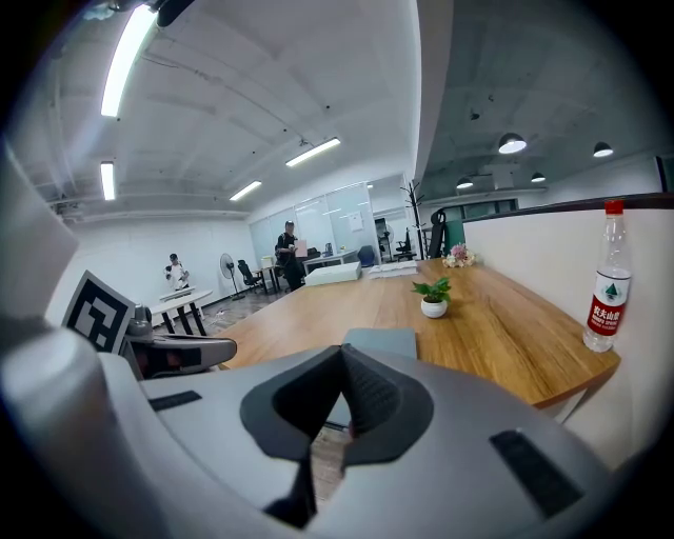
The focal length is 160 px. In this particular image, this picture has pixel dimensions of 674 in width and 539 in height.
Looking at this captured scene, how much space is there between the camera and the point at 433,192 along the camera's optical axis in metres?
4.478

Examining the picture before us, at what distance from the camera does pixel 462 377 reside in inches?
2.15

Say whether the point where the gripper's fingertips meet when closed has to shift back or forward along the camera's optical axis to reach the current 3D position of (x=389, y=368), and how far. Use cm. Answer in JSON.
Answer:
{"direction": "back", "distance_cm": 3.4}

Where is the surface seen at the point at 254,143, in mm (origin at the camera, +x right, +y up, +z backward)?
(-1976, 2844, -2800)

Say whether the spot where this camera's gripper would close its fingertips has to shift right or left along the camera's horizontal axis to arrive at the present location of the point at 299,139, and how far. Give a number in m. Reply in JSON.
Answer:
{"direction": "left", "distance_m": 0.947}

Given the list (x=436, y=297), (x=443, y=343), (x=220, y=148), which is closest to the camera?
(x=443, y=343)

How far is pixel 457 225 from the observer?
105.6 cm

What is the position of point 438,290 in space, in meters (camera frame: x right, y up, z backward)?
(0.221, -0.049, -0.327)

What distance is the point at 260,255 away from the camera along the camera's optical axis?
4983 mm

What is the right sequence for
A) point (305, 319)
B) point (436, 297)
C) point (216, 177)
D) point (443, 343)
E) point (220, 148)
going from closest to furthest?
point (443, 343), point (436, 297), point (305, 319), point (220, 148), point (216, 177)

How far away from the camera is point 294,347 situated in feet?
1.126

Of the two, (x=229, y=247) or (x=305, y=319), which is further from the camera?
(x=229, y=247)

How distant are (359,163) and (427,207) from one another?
286.4 cm

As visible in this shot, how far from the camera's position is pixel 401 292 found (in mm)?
544

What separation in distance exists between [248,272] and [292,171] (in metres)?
3.247

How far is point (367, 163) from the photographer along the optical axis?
10.986ft

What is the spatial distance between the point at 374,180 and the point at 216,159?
3.876m

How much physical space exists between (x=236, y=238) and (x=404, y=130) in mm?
5579

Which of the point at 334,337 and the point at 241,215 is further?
the point at 241,215

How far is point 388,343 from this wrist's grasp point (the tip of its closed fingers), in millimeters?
216

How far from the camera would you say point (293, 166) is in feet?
12.494

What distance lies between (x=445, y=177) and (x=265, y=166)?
545.3cm

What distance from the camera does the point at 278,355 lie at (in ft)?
1.049

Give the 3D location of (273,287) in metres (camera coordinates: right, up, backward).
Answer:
(-2.029, -0.581, -4.518)

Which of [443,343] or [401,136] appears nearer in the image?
[443,343]

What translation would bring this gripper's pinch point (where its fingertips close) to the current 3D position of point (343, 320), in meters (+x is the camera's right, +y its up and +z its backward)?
(0.014, -0.094, -0.328)

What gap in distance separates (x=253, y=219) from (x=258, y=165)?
1895 millimetres
